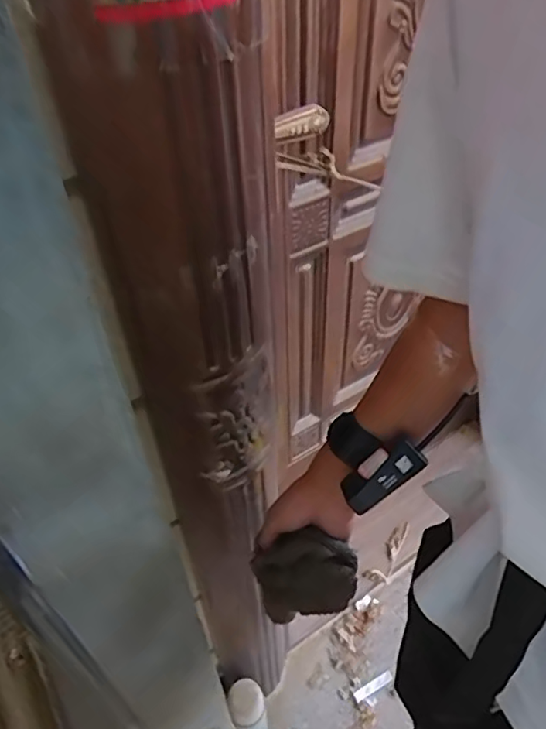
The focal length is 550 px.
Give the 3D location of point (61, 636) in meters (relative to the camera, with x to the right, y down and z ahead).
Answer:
(-0.165, 0.213, 0.427)

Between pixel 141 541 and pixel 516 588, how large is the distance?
26.1cm

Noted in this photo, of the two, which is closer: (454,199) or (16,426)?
(16,426)

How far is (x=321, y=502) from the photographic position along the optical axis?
519 millimetres

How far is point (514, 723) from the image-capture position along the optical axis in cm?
36.4

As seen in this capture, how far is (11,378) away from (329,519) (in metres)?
0.340

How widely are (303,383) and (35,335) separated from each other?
0.804m

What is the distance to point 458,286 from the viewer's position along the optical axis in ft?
1.307

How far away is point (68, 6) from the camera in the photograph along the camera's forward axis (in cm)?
28.2

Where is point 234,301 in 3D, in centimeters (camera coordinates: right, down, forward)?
(-3.1, -5.1, 43.8)

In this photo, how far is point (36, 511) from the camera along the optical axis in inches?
13.27

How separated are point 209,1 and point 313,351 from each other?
736 mm

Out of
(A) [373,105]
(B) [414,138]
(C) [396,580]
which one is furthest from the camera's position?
(C) [396,580]

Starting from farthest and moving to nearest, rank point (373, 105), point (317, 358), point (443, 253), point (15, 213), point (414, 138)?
point (317, 358) > point (373, 105) > point (443, 253) > point (414, 138) > point (15, 213)

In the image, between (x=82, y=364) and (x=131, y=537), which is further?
(x=131, y=537)

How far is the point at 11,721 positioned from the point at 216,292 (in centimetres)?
30.0

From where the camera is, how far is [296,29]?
62.7 centimetres

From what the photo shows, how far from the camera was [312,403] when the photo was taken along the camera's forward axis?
1105 millimetres

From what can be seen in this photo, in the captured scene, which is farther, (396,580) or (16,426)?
(396,580)

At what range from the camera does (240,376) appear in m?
0.503

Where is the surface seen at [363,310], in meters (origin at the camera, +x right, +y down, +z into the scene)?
(0.167, -0.100, 1.012)

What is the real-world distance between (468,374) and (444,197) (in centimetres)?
14.9

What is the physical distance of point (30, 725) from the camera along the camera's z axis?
31.6 cm
